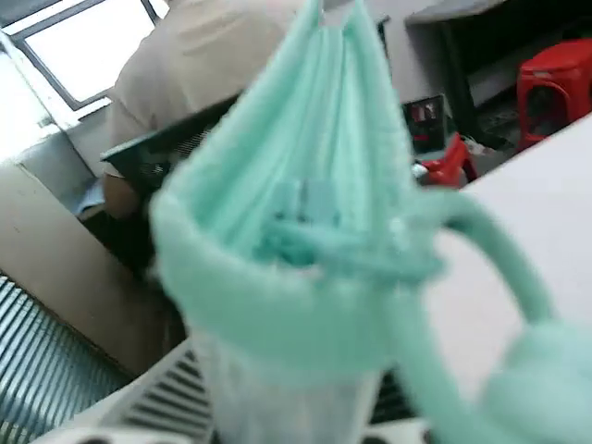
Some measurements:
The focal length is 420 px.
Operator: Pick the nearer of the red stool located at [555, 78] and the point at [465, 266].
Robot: the point at [465, 266]
